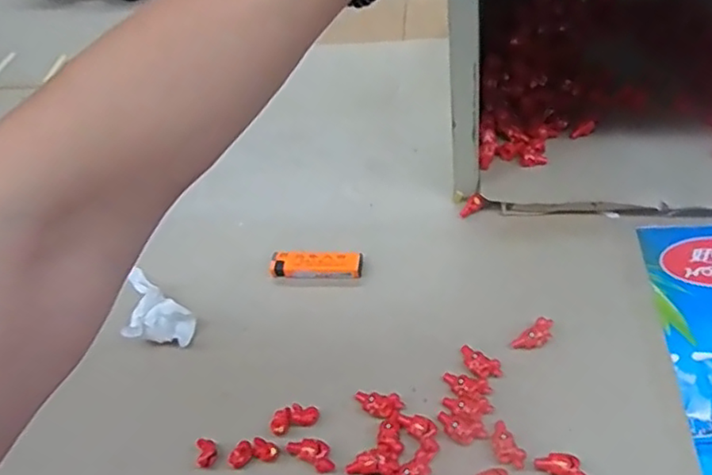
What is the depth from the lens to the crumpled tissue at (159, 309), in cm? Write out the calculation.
Opposite edges: (121, 329), (192, 341)
True size across the line of sight ≈ 6.0 cm
Size in the image = √((192 - 121)² + (341 - 329)²) = 72 px
Focal length ≈ 620 px
Depth = focal length × true size / size in the image = 620 × 6.0 / 72 = 51.7 cm
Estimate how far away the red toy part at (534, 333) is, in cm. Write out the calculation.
Opposite edges: (516, 349), (550, 319)
True size across the line of sight ≈ 3.8 cm
Size in the image = √((550 - 516)² + (349 - 319)²) = 45 px
Depth = focal length × true size / size in the image = 620 × 3.8 / 45 = 52.4 cm
